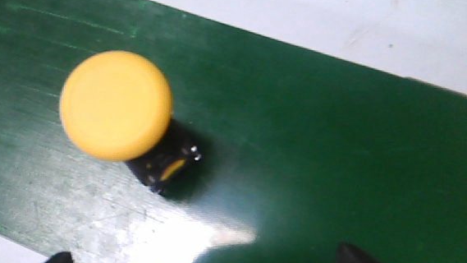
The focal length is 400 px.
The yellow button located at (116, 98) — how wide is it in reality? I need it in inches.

1.4 inches

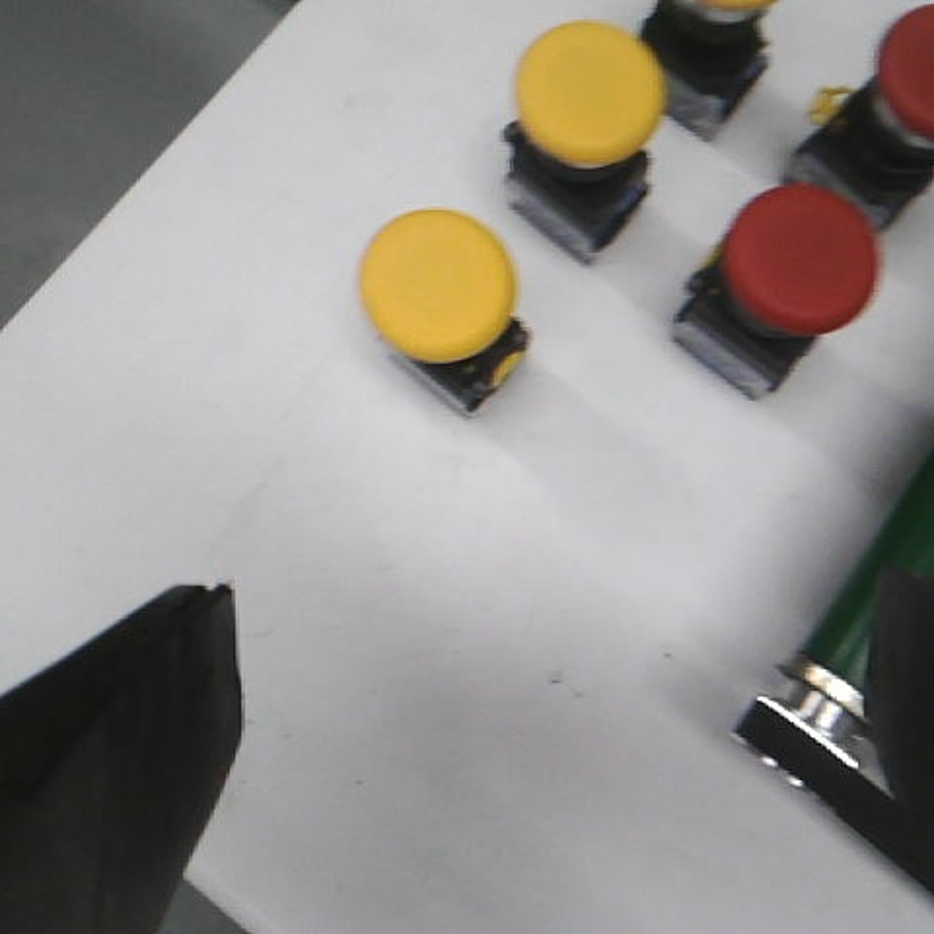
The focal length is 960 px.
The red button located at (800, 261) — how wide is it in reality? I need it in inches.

1.5 inches

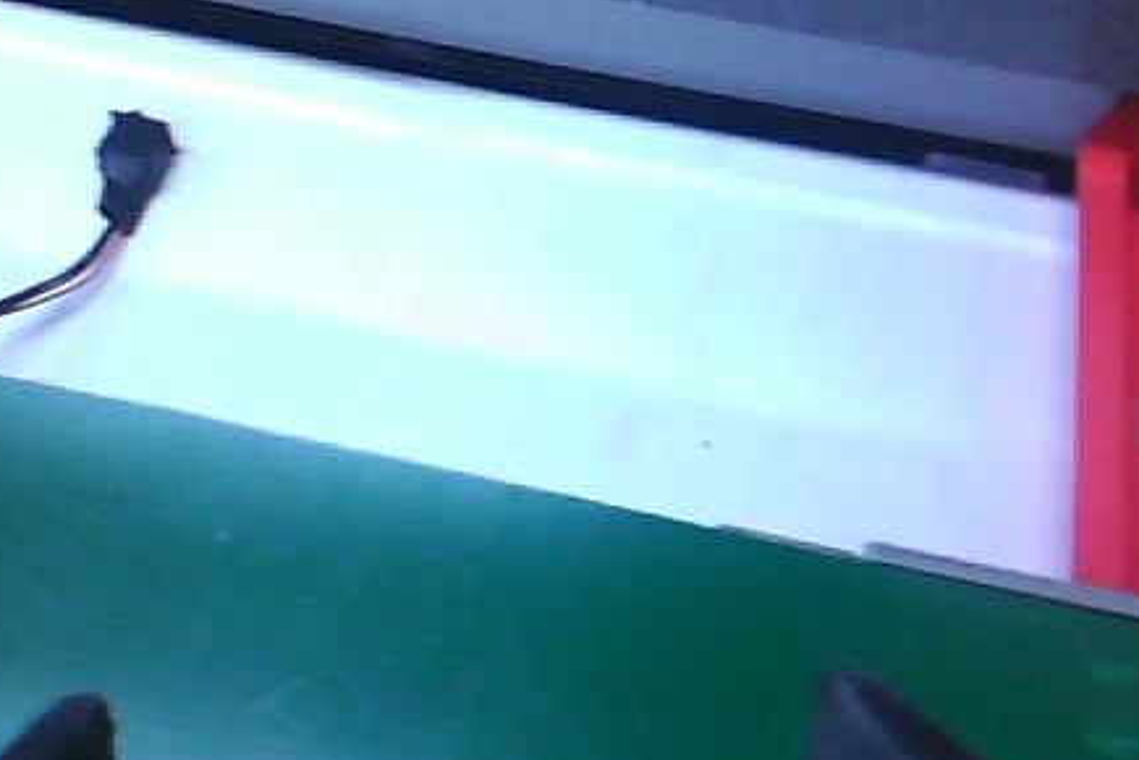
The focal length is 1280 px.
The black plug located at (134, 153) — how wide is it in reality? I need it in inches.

0.8 inches

